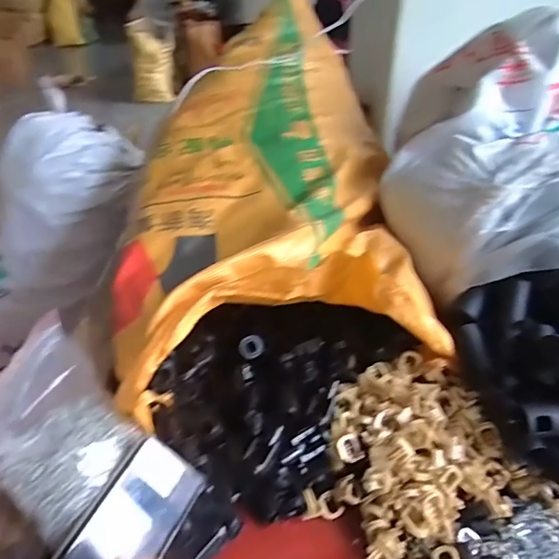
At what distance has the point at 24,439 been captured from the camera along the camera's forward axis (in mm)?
442

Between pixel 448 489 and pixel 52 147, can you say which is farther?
pixel 52 147

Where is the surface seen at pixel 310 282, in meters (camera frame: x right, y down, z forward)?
(0.033, 0.003, 0.523)

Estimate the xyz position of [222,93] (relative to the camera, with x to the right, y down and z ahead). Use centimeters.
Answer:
(-10.3, -33.6, 86.3)

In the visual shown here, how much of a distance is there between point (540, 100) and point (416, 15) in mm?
1197

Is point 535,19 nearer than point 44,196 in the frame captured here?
Yes

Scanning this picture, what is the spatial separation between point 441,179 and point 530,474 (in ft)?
1.122

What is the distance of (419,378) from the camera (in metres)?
0.524

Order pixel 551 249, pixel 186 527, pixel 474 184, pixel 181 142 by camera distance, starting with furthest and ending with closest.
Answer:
pixel 181 142
pixel 474 184
pixel 551 249
pixel 186 527

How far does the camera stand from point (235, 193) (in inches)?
27.93

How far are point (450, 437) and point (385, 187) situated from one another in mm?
365

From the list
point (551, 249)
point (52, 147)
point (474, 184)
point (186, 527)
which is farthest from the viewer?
point (52, 147)

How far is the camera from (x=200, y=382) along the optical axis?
1.900ft

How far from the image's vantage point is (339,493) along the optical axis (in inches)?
18.41

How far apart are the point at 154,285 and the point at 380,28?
97.2cm

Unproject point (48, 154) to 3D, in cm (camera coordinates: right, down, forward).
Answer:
(-48.3, -26.1, 100.6)

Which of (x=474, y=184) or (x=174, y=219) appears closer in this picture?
(x=474, y=184)

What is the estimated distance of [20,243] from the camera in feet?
3.417

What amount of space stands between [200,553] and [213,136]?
61.2 centimetres

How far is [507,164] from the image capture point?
0.566 meters

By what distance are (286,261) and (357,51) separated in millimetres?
1120

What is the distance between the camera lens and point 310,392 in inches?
21.57

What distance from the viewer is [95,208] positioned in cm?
104.4
